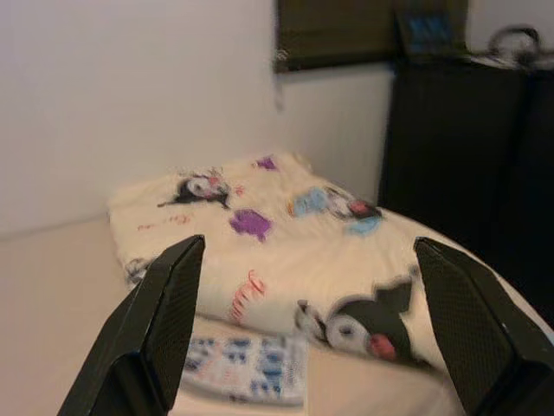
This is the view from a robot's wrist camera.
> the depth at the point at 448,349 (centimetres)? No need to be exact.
9 centimetres
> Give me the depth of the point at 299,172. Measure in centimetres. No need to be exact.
111 centimetres
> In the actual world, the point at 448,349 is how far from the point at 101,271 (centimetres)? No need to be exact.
84 centimetres
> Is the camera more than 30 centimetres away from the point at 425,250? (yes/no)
no
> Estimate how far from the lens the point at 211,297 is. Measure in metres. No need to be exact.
0.62 metres
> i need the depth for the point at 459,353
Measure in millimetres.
86 millimetres
